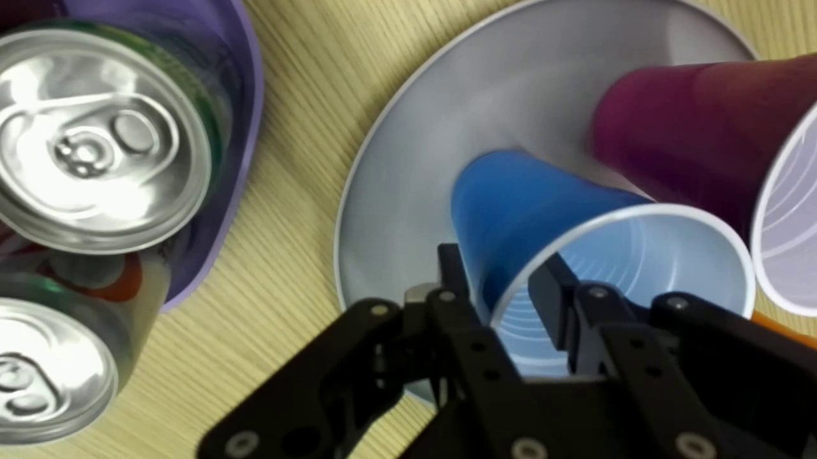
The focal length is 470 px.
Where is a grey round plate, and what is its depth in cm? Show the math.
Position in the image: (506, 91)
Edge pixels: (339, 211), (723, 23)
Size in pixels = √((723 − 339)² + (211 − 23)²) = 428 px
True size ≈ 21.7 cm
Depth = focal length × true size ÷ size in pixels = 470 × 21.7 ÷ 428 = 23.8 cm
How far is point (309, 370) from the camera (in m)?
0.099
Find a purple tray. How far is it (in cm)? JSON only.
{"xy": [191, 269], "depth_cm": 21.5}
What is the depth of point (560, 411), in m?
0.090
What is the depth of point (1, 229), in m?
0.140
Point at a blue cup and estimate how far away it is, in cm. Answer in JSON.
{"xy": [651, 247], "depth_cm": 18.9}
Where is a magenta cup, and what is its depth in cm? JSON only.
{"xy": [704, 128], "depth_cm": 17.6}
